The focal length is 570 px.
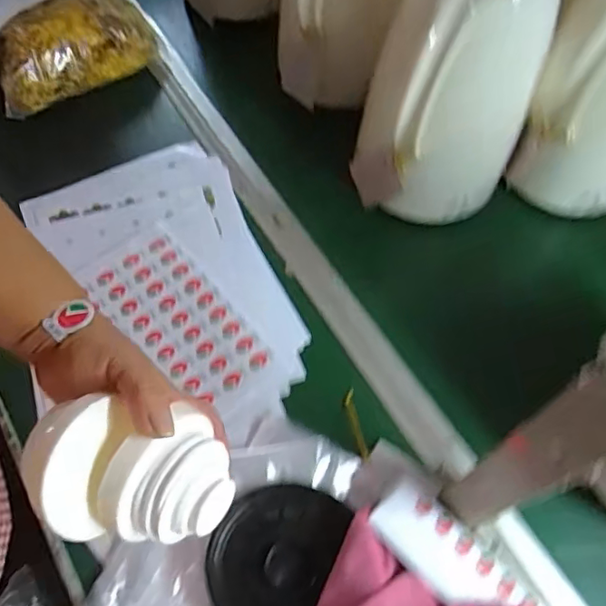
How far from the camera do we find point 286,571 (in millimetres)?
443

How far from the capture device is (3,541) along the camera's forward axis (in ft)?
1.423

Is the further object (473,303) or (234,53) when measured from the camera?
(234,53)

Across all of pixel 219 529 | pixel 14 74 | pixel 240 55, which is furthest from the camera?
pixel 240 55

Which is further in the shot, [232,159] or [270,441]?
[232,159]

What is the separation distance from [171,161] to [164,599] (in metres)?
0.477

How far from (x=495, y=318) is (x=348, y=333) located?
0.788 ft

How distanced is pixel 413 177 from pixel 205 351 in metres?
0.270

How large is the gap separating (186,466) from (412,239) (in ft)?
1.643

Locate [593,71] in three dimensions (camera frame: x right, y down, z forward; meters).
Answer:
(0.243, -0.187, 0.552)

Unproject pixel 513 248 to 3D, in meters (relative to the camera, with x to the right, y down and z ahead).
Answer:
(0.246, -0.055, 0.723)

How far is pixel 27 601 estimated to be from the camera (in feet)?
1.425

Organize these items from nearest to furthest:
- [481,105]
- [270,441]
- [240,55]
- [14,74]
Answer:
[270,441] → [481,105] → [14,74] → [240,55]

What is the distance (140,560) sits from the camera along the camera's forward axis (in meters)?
0.448

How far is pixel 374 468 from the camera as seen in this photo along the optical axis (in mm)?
507

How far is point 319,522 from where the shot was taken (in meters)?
0.467

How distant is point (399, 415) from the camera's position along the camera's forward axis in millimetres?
550

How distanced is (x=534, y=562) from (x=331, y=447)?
0.199 m

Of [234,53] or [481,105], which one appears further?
[234,53]

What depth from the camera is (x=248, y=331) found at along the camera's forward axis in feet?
1.880

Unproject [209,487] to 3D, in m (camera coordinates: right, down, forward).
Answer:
(-0.054, 0.108, 0.308)

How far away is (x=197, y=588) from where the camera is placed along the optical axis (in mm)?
438

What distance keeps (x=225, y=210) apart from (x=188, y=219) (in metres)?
0.043
